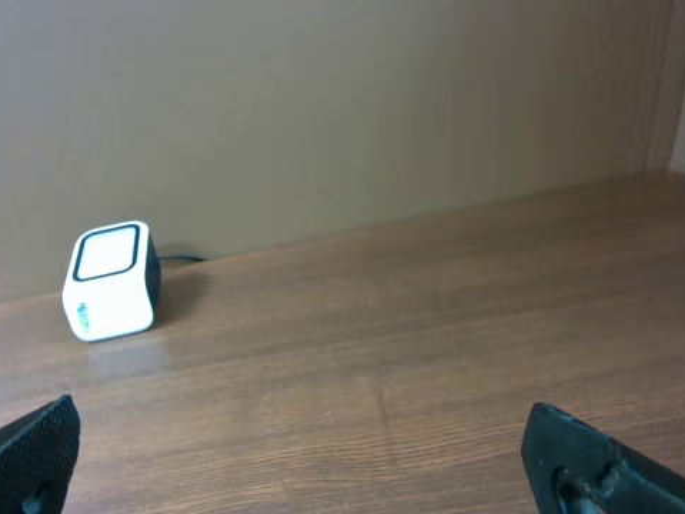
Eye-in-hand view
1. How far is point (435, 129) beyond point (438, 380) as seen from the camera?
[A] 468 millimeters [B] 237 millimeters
B
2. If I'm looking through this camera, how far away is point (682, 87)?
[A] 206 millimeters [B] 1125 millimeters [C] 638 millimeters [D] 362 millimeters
C
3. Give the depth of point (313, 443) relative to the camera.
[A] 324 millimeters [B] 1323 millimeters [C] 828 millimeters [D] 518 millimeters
A
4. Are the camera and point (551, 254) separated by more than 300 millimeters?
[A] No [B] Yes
B
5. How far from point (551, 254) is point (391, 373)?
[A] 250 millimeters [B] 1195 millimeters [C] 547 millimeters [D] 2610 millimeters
A
